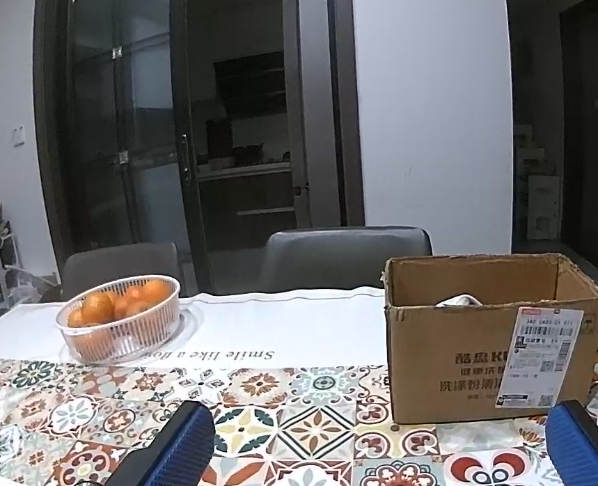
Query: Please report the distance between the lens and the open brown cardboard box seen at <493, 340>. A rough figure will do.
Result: From where the picture was taken, the open brown cardboard box seen at <493, 340> is about 0.4m away.
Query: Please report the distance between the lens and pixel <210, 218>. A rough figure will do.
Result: From where the picture was taken, pixel <210, 218> is about 3.9m away.
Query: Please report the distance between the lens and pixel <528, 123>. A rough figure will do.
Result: From where the picture was taken, pixel <528, 123> is about 3.6m away.
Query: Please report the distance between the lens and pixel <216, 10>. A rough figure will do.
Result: From where the picture was taken, pixel <216, 10> is about 3.5m away.
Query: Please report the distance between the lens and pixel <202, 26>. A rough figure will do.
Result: From where the picture was taken, pixel <202, 26> is about 3.6m away.
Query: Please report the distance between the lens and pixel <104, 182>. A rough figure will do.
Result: From where the picture was taken, pixel <104, 182> is about 2.0m away.
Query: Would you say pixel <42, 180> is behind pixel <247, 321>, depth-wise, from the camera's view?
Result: yes
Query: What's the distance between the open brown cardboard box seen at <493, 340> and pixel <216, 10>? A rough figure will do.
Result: The direct distance between the open brown cardboard box seen at <493, 340> and pixel <216, 10> works out to 4.0m.
